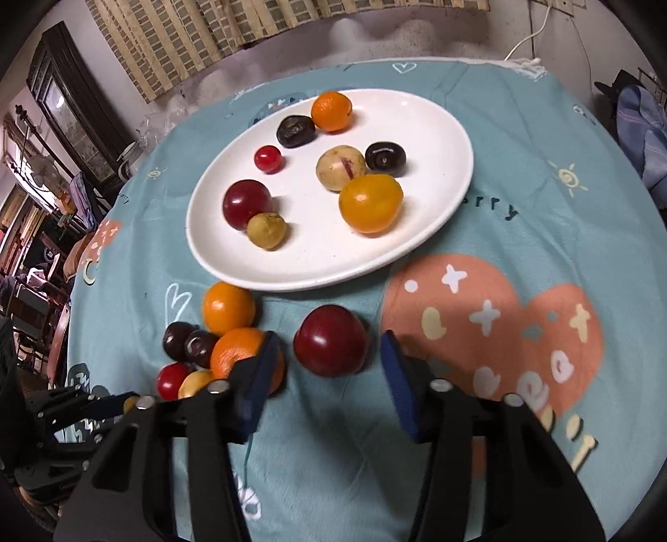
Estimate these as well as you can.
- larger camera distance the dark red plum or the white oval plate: The white oval plate
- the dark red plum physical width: 3.8 cm
